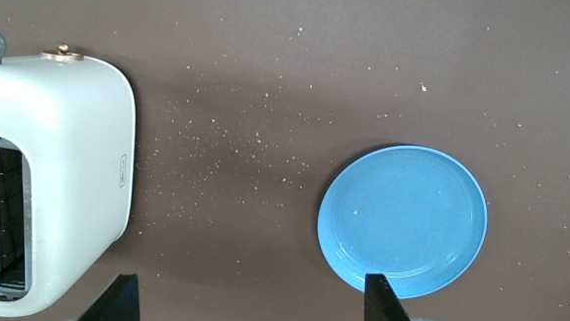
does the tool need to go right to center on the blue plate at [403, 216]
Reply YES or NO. YES
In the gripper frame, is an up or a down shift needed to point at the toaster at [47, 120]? up
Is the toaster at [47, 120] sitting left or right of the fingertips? left
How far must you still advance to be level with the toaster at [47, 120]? approximately 13.5cm
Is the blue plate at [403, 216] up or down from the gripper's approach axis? down
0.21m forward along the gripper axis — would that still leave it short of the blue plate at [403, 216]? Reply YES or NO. YES
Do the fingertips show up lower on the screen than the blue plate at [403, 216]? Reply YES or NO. YES
